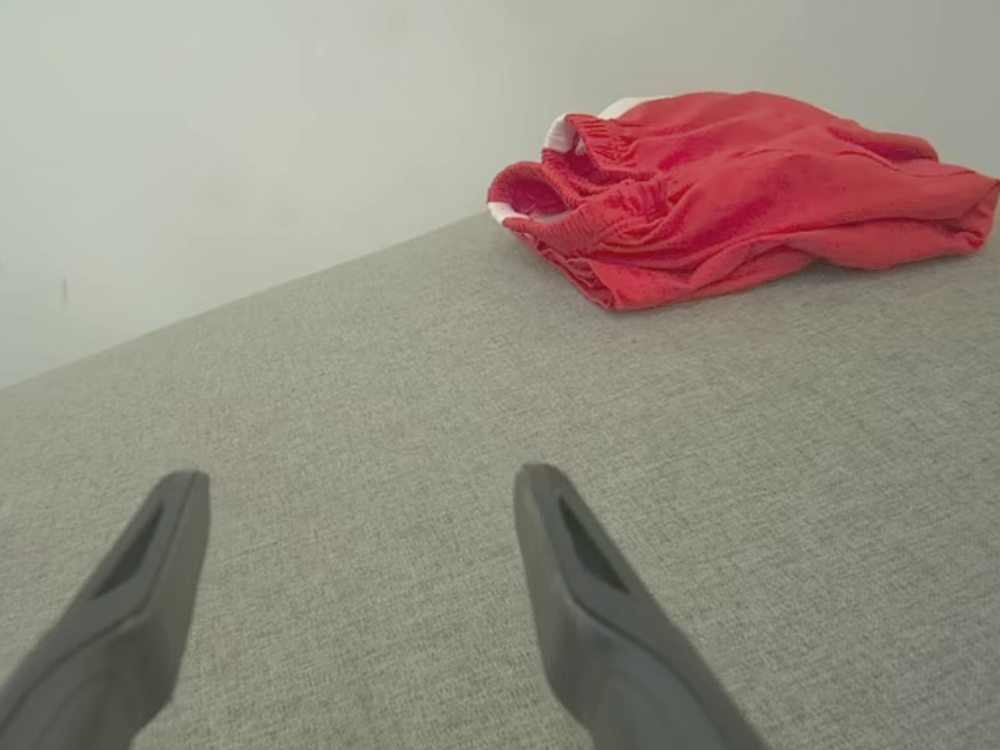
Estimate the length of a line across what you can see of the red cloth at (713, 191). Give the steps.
Physical size ≈ 17.6 cm
Edges: (507, 226), (936, 155)
Size in the image = √((936 − 507)² + (226 − 155)²) = 435 px
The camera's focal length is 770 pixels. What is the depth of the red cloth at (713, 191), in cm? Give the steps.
Distance from the camera = focal length × physical size ÷ size in the image = 770 × 17.6 ÷ 435 = 31.2 cm
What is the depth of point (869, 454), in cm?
21.0
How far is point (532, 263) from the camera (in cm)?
35.9
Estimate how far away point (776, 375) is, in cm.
24.6
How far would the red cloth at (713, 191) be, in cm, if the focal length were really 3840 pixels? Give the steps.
Distance from the camera = focal length × physical size ÷ size in the image = 3840 × 17.6 ÷ 435 = 155.4 cm
